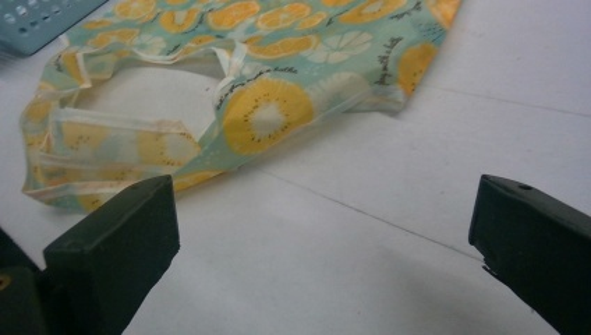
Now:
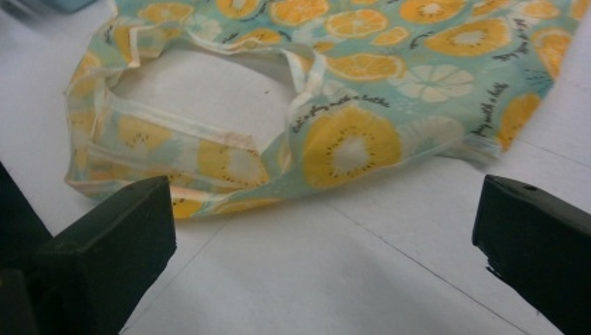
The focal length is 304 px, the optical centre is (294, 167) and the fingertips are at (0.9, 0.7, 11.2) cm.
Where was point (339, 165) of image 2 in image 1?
[258, 129]
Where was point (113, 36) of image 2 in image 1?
[63, 64]
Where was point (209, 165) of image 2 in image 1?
[149, 153]
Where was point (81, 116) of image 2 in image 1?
[39, 138]
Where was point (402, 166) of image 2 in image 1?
[319, 123]
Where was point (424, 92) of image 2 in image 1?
[330, 56]
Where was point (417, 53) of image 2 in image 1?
[331, 28]
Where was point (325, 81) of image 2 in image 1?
[245, 64]
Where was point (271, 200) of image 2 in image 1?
[207, 173]
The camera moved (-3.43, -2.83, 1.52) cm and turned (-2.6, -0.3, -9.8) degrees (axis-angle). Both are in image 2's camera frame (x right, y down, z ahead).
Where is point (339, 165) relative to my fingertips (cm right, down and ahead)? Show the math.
Match in image 1: (258, 129)
Lens distortion: small
With the camera's turn undone = (258, 129) rotated by (2.6, 0.3, 9.8) degrees = (268, 109)
Disparity in x = 268 - 339 = -71 px
Pixels from centre = 268 - 294 = -26 px
Depth = (focal length * move right - pixels from centre * move ahead) / disparity = (304 * (-3.43) - (-26) * 1.52) / (-71) = (-1042.72 - (-39.52)) / (-71) = -1003.2 / (-71) = 14.1 cm
Right of the camera = (x - centre x) * depth / focal length = (339 - 294) * 14.1 / 304 = 2.1 cm
Down from the camera = (y - centre y) * depth / focal length = (165 - 167) * 14.1 / 304 = -0.1 cm
From the fingertips = (right, down, depth) - fingertips = (2.1, -0.1, 14.1) - (0.9, 0.7, 11.2) = (1.2, -0.8, 2.9) cm
If I closed now, would that point be between the fingertips? no
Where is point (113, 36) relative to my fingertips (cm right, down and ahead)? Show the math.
Match in image 1: (63, 64)
Lens distortion: small
With the camera's turn undone = (63, 64) rotated by (2.6, 0.3, 9.8) degrees = (83, 10)
Disparity in x = 83 - 113 = -30 px
Pixels from centre = 83 - 294 = -211 px
Depth = (focal length * move right - pixels from centre * move ahead) / disparity = (304 * (-3.43) - (-211) * 1.52) / (-30) = (-1042.72 - (-320.72)) / (-30) = -722 / (-30) = 24.1 cm
Right of the camera: about -14.6 cm
Down from the camera: about -10.4 cm
From the fingertips = (right, down, depth) - fingertips = (-14.6, -10.4, 24.1) - (0.9, 0.7, 11.2) = (-15.5, -11.1, 12.9) cm
If I closed now, would that point be between the fingertips? no
